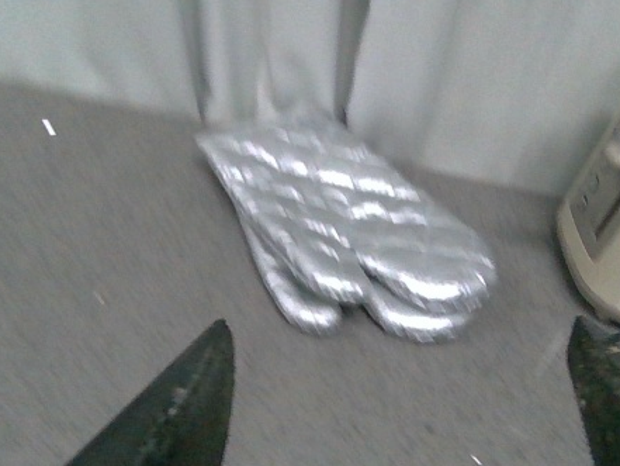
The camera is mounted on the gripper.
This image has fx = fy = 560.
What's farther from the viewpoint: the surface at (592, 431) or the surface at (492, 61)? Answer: The surface at (492, 61).
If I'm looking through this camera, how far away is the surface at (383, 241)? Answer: Approx. 18.0 inches.
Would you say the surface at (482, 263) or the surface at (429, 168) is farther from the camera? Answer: The surface at (429, 168).
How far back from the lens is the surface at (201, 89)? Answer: Approx. 24.0 inches.
